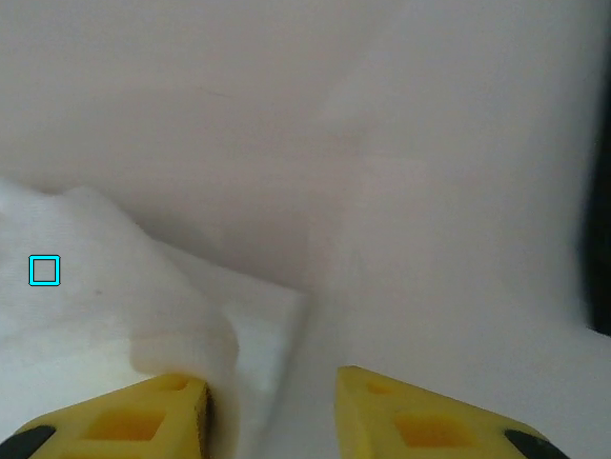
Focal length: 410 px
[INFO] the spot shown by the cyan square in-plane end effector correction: Left by 0.076 m; up by 0.003 m.
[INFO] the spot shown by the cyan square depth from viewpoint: 0.133 m.
